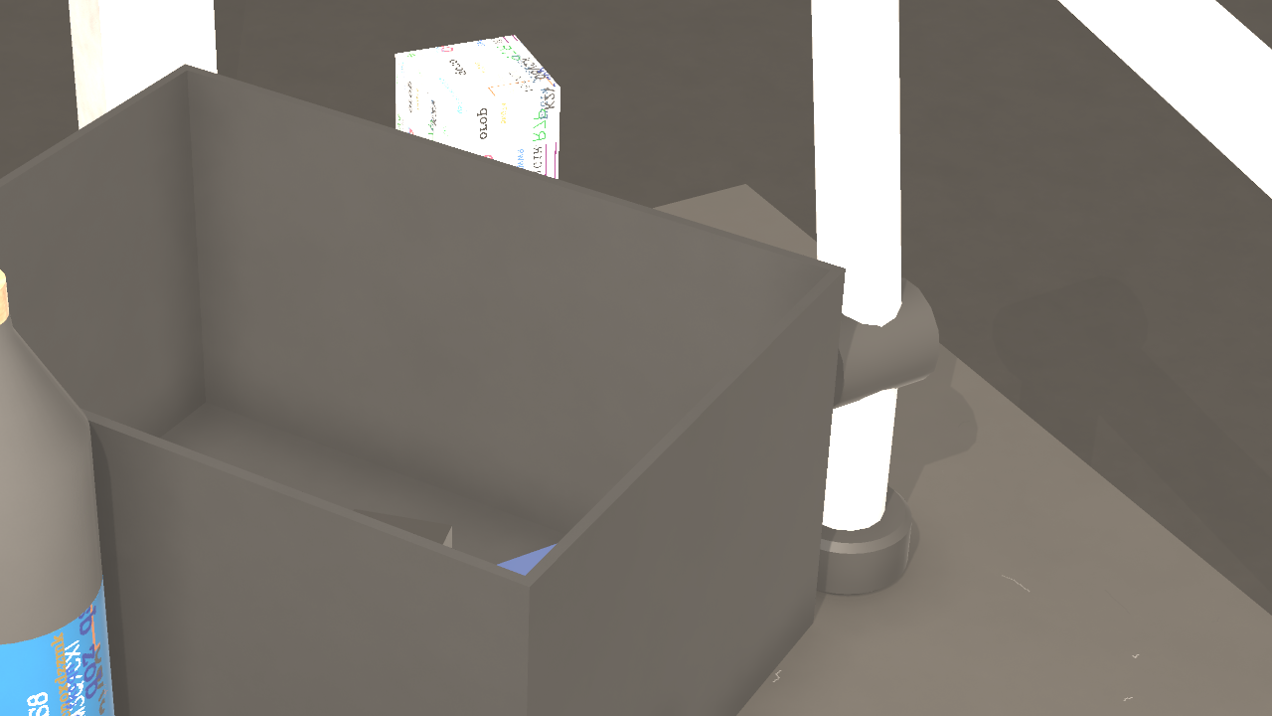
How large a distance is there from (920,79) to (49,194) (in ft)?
8.36

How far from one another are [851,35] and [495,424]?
1.019ft

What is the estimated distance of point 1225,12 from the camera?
113.7 centimetres

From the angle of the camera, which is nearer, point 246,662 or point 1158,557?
point 246,662

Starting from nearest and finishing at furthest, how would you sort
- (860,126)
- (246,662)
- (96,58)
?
(246,662) → (860,126) → (96,58)

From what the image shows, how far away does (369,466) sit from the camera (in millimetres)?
1571

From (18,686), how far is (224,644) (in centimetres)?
9.4

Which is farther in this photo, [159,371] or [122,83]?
[122,83]

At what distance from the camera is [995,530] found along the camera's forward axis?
1547mm

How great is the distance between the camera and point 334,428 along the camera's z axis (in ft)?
5.17

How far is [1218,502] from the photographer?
302.4 centimetres

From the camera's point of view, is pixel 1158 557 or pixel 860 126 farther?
pixel 1158 557

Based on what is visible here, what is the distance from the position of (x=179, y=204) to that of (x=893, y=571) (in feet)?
1.45

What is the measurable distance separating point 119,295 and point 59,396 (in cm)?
34.3

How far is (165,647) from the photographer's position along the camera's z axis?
4.154 feet

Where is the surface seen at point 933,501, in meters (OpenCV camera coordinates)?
(0.169, 0.082, 1.569)

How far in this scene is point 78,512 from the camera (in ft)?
3.88

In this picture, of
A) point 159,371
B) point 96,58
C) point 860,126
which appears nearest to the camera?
point 860,126

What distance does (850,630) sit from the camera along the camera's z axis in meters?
1.47

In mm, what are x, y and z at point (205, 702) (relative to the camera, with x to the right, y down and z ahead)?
(-198, 158, 1270)

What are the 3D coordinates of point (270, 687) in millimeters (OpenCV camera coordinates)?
(-164, 148, 1242)

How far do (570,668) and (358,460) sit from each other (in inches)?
16.17

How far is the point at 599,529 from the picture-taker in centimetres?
117.6
